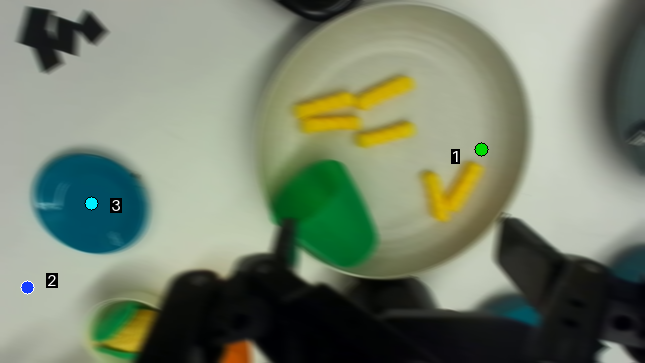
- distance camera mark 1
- approximately 14.3 inches
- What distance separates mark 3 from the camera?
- approximately 13.5 inches
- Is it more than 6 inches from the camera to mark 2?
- yes
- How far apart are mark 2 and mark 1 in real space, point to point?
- approximately 18.5 inches
